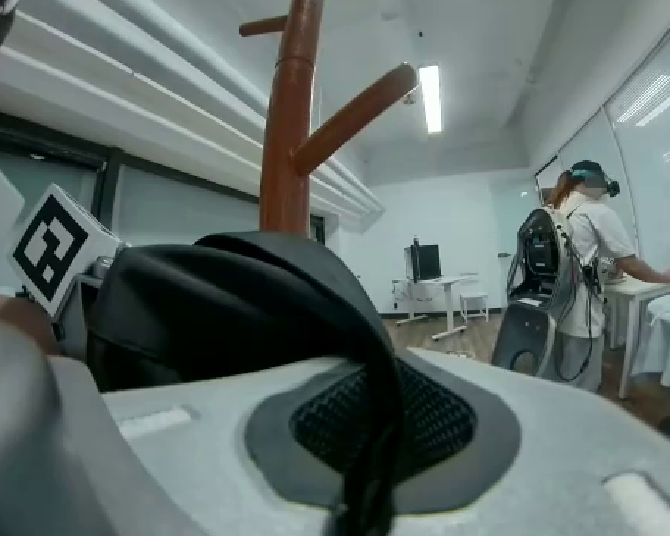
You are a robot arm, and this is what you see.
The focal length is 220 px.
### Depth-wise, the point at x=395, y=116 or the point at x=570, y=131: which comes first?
the point at x=570, y=131

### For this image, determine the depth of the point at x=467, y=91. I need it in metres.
about 2.3 m

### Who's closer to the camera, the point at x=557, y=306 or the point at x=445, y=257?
the point at x=557, y=306

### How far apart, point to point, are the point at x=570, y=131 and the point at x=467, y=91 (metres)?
about 1.6 m

